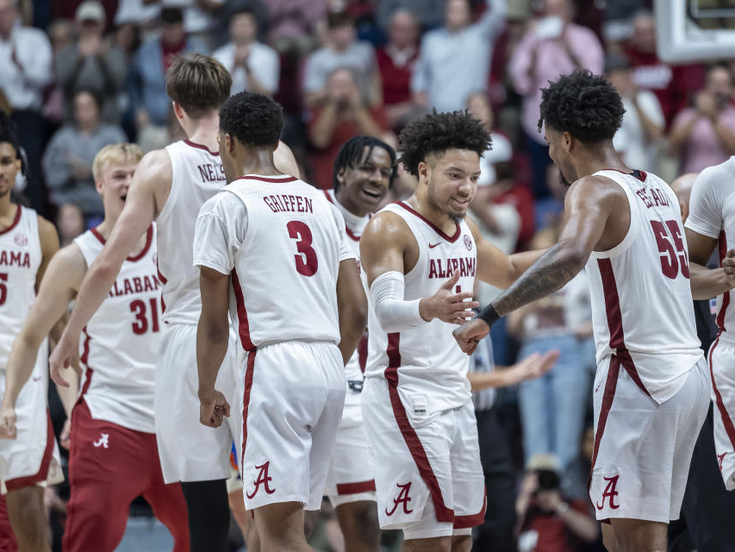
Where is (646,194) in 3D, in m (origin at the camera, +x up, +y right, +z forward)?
(0.37, 1.27, 10.02)

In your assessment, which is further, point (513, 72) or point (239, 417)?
point (513, 72)

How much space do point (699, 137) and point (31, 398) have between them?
1173 centimetres

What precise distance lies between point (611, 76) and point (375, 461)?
44.4 feet

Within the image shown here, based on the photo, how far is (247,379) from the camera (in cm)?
1014

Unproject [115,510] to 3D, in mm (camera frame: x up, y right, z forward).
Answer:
(-1288, -1385, 12182)

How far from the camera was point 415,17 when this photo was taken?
1099 inches

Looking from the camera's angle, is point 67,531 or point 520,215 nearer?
point 67,531

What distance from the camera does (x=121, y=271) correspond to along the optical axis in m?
12.9

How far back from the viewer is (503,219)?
23662 millimetres

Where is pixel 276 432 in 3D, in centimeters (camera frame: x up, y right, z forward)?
(-70, -41, 991)

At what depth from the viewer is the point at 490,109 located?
25.1 metres

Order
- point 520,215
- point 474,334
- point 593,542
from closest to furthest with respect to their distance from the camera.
point 474,334 → point 593,542 → point 520,215

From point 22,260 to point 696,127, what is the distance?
1154 centimetres

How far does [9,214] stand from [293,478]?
5.37 meters

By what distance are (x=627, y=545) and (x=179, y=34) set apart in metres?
17.4

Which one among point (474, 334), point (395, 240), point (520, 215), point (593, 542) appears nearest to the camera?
point (474, 334)

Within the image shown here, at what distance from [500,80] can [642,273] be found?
1709cm

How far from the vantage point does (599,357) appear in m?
10.2

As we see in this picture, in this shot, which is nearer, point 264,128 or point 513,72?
point 264,128

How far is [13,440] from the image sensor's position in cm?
1382

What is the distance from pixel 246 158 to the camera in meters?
10.6

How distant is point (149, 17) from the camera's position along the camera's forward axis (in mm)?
28427
